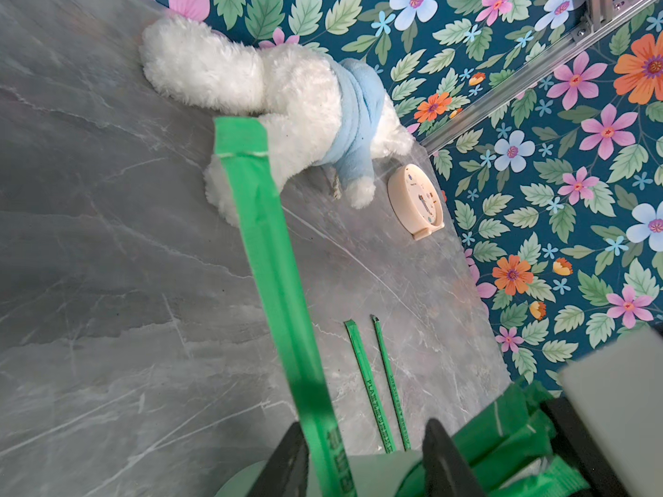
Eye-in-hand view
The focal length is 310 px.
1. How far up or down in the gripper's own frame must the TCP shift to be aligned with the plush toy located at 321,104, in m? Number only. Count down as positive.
-0.074
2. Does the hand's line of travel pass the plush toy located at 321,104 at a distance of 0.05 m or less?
No.
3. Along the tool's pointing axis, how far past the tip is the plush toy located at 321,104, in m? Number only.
0.281
